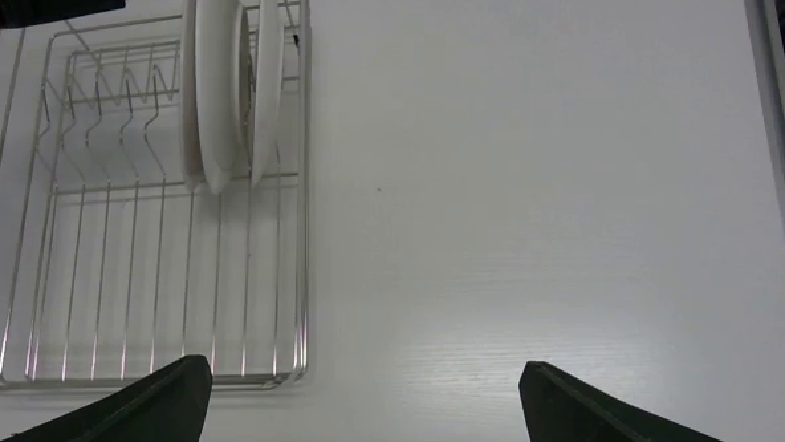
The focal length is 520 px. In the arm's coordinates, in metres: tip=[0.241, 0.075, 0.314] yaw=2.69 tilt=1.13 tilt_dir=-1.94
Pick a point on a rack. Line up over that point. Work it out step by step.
Rack: at (301, 236)
Where the gripper would land: (423, 417)
Offset right in the image: about -0.112 m
Offset up in the image: about 0.171 m
Image right, in the arm's axes = (cos(yaw), sin(yaw)) = (cos(2.69), sin(2.69)) = (-0.900, 0.436)
Image up, in the arm's axes = (-sin(yaw), cos(yaw)) = (-0.436, -0.900)
Move = offset right * image right + offset up * image up = -0.112 * (-0.900, 0.436) + 0.171 * (-0.436, -0.900) = (0.026, -0.203) m
New position = tip + move = (0.241, 0.075) + (0.026, -0.203) = (0.267, -0.128) m
Distance to move = sqrt(0.026^2 + (-0.203)^2) = 0.205 m
Lined up already (within 0.02 m)? 0.205 >= 0.02, so no
